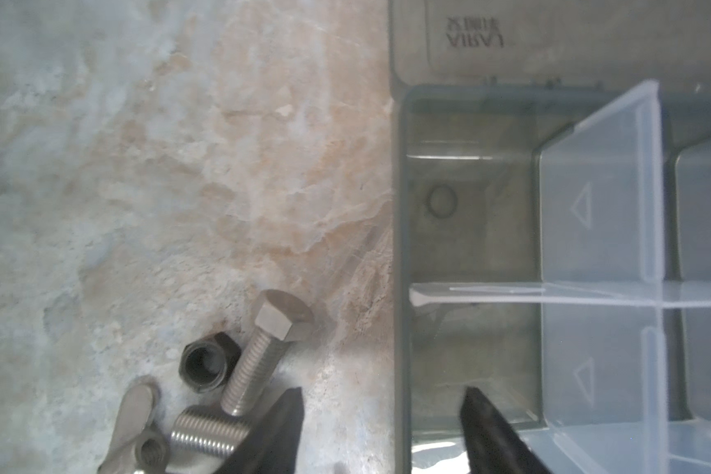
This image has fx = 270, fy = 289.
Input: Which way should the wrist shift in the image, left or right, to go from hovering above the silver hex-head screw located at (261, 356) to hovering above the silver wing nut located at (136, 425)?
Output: left
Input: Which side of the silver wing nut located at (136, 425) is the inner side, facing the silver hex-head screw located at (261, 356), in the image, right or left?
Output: right
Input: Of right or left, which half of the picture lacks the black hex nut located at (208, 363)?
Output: right
